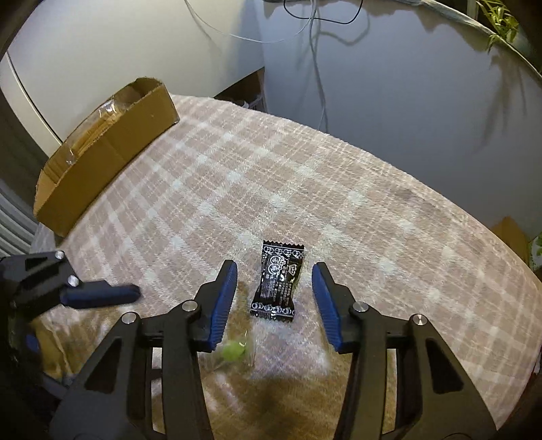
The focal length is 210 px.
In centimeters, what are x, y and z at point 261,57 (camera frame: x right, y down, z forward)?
(-3.5, -52.6, 55.6)

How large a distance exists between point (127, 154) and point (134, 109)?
62 mm

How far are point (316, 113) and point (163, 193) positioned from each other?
0.608m

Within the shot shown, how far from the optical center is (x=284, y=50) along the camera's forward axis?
0.500 meters

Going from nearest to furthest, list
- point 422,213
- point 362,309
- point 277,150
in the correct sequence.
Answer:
point 362,309
point 422,213
point 277,150

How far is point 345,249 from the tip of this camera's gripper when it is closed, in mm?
54

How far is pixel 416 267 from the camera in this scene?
12.4 centimetres

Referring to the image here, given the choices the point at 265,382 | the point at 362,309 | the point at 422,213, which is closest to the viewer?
the point at 362,309

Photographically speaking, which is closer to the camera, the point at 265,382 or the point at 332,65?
the point at 265,382

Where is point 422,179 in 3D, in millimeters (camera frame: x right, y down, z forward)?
(477, -108, 528)

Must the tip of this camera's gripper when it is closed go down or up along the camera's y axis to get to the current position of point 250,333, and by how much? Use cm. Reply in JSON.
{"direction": "down", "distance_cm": 4.3}

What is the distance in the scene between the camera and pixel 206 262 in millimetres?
150

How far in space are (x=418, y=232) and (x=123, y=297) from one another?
21.7cm

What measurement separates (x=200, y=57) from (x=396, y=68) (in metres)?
0.493

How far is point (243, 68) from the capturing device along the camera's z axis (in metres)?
0.533

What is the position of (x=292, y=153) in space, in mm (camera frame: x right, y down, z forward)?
(20, -57, 190)

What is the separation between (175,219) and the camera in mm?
173

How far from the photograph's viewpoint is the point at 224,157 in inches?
7.88

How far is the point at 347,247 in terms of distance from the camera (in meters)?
0.141

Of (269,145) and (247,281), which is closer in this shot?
(247,281)

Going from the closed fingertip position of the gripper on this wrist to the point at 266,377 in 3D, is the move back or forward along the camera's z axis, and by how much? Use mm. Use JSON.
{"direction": "back", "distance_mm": 24}

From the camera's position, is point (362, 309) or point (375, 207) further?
point (375, 207)

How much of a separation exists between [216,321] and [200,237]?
96 mm

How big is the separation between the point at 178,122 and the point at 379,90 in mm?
492

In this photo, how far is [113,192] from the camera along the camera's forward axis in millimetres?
206

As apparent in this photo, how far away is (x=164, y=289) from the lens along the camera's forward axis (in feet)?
0.468

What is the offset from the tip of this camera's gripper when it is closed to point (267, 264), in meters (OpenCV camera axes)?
(-0.004, -0.003, 0.007)
